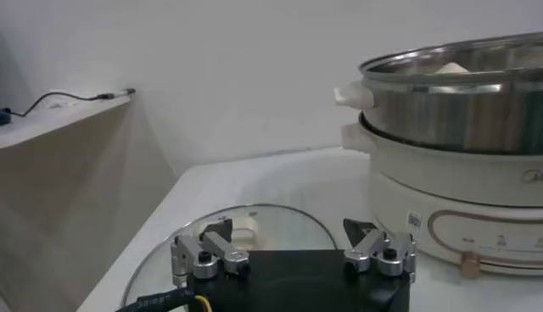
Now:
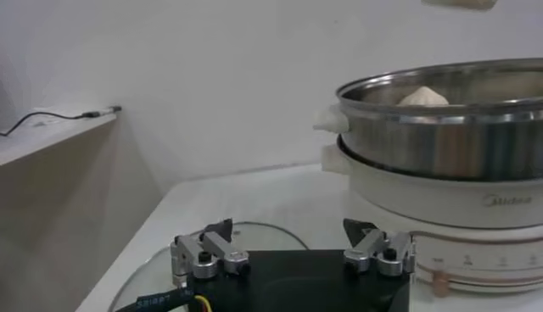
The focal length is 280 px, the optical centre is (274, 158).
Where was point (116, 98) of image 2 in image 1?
[130, 80]
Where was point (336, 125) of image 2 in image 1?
[360, 100]
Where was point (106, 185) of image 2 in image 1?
[120, 168]
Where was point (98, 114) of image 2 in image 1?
[113, 96]
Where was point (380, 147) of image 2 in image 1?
[408, 121]
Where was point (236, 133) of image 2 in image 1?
[250, 116]
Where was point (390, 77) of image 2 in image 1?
[416, 54]
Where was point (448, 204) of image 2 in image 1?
[482, 181]
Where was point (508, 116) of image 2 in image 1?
out of view
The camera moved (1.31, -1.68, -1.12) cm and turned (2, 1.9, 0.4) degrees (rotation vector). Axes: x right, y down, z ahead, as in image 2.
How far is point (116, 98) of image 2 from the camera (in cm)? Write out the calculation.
Same point in image 1: (130, 80)
Lens distortion: small
Without the rotation = (130, 80) rotated by (-2, -1.9, -0.4) degrees = (119, 90)
Parallax in y = 90 - 98 = -8 px, too small to triangulate
Estimated depth ≈ 68.1 cm
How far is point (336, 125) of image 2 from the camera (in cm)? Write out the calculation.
Same point in image 1: (360, 100)
Lens distortion: small
Without the rotation = (360, 100) rotated by (-2, -1.9, -0.4) degrees = (349, 110)
Parallax in y = 110 - 125 = -15 px
Pixels from centre = 110 - 158 = -48 px
Depth = (focal length · move down - pixels from centre · move ahead) / parallax = (280 · (-1.68) - (-48) · (-1.12)) / (-15) = (-470.4 - 53.76) / (-15) = -524.16 / (-15) = 34.9 cm
